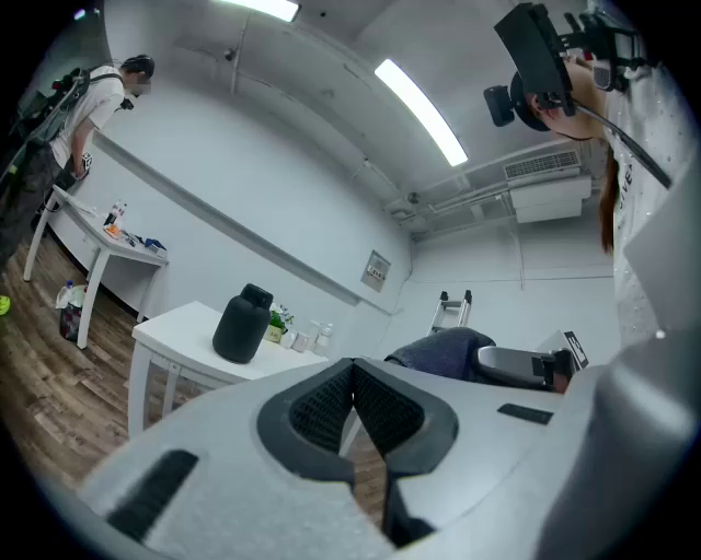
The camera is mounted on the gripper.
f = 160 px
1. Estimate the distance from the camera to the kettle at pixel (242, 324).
0.41 m.
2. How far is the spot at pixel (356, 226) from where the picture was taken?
2.46 m.
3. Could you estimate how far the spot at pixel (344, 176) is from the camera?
2.36 m.
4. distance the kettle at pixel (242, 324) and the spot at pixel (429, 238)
3.32 m.
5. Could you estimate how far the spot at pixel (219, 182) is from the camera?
1.44 m.
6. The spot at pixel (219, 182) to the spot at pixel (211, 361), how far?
2.08 m.
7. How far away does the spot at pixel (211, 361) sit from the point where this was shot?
0.32 m.
